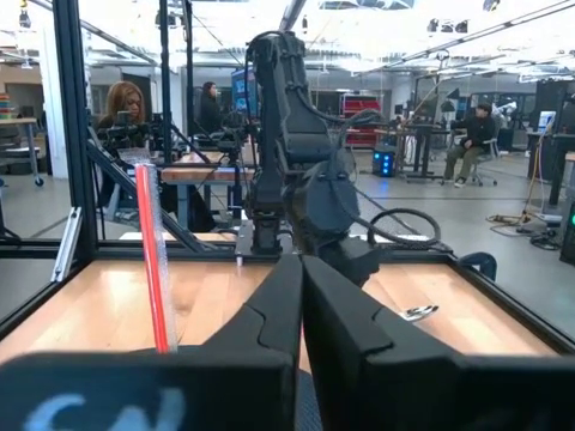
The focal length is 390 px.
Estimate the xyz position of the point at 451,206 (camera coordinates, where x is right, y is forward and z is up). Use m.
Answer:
(1.546, 3.789, 0.086)

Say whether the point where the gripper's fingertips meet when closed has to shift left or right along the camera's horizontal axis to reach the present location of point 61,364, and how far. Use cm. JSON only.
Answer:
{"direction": "left", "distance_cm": 2.3}

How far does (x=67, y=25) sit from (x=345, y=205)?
1.778 feet

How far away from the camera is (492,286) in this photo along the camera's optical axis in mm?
605

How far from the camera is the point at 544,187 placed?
349.7 centimetres

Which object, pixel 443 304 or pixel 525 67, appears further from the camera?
pixel 525 67

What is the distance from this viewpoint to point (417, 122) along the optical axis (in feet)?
14.344

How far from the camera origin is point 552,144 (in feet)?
9.938

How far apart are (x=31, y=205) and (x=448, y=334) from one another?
3.538 meters

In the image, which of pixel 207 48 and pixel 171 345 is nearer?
pixel 171 345

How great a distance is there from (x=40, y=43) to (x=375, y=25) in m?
3.428

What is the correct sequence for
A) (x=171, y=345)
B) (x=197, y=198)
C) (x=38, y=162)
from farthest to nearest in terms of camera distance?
(x=38, y=162)
(x=197, y=198)
(x=171, y=345)

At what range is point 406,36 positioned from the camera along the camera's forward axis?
13.837 feet

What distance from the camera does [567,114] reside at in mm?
3074

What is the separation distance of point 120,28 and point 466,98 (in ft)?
12.041

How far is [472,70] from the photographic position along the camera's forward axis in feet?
14.265

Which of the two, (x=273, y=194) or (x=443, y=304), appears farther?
(x=273, y=194)

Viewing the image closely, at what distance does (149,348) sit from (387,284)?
1.231 ft

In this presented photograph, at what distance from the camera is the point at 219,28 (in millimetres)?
3927

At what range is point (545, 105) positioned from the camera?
339.9cm

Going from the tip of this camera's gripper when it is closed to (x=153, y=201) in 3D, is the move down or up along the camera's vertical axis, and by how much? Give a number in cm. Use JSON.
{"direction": "up", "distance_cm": 2.4}

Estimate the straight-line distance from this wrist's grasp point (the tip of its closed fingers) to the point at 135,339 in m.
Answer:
0.418

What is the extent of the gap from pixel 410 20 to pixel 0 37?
4.131 m

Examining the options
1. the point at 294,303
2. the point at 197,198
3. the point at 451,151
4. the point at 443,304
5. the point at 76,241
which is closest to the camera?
the point at 294,303

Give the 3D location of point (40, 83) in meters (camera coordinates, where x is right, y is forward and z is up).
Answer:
(-2.514, 3.738, 1.346)

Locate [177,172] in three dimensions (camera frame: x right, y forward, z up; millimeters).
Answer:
(-478, 1656, 185)

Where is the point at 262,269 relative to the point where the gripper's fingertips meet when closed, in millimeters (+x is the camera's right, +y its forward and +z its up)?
(-46, 557, -76)
